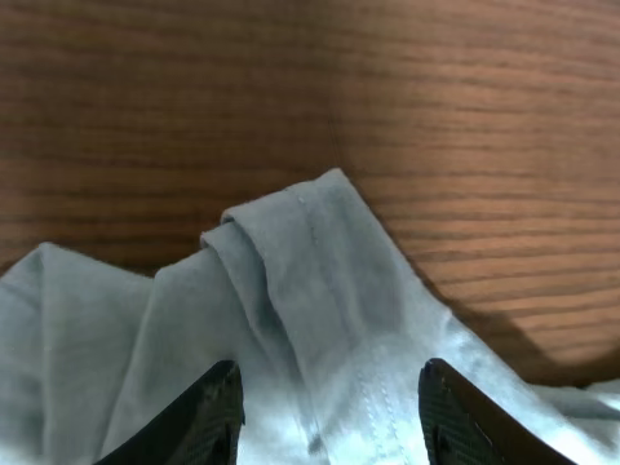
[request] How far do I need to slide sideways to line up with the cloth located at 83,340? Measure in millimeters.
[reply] Left by 55 millimeters.
